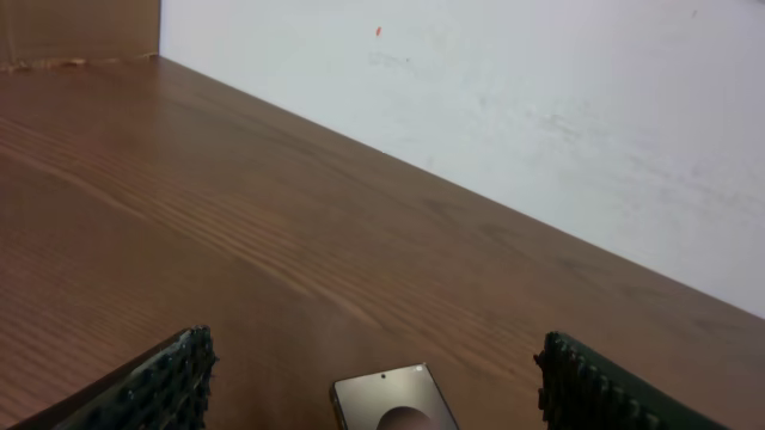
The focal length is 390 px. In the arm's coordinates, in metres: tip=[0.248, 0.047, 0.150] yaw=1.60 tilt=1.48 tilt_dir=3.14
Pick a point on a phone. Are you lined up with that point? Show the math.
Phone: at (386, 400)
Spot straight below the gripper: below the picture
Offset right in the picture ≈ 0.055 m
Offset up in the picture ≈ 0.090 m
Picture right, in the arm's axes = (cos(yaw), sin(yaw)) = (cos(1.60), sin(1.60)) = (-0.029, 1.000)
Picture up, in the arm's axes = (-sin(yaw), cos(yaw)) = (-1.000, -0.029)
Move = offset right · picture right + offset up · picture up = 0.055 · (-0.029, 1.000) + 0.090 · (-1.000, -0.029) = (-0.092, 0.052) m
New position = tip + move = (0.248, 0.047) + (-0.092, 0.052) = (0.156, 0.099) m
Length of the move = √((-0.092)² + 0.052²) = 0.106 m
Lined up (within 0.02 m)? 0.106 ≥ 0.02, so no
